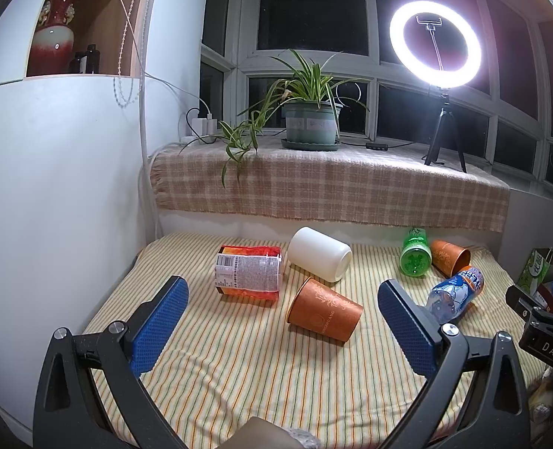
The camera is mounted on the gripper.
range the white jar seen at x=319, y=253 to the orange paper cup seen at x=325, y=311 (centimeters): 12.8
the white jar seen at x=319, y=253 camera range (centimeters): 37.3
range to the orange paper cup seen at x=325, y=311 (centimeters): 25.9
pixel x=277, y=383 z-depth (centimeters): 21.8
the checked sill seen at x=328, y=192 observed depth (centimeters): 44.8
